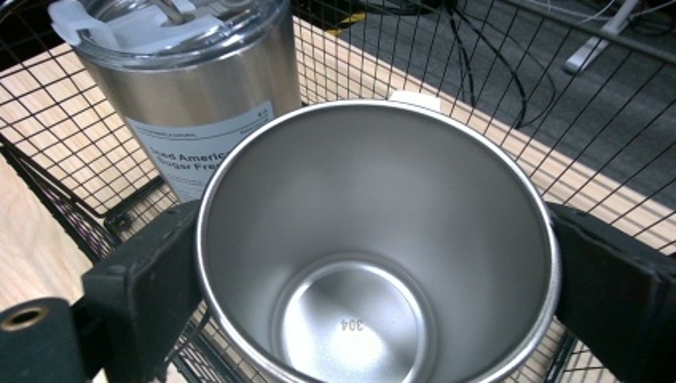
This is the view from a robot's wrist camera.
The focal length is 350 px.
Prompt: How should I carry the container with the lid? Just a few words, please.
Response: Keep it upright, gripping its sides.

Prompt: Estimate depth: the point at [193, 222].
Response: Around 7.9 centimetres

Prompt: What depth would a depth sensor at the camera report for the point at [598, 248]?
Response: Around 6.8 centimetres

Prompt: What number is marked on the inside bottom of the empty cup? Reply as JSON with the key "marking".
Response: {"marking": "304"}

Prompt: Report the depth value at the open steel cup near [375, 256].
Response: Around 13.4 centimetres

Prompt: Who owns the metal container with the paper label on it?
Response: I can't tell from the photo who owns it.

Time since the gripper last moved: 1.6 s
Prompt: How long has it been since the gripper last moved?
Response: It has been 1.6 seconds since the gripper last moved.

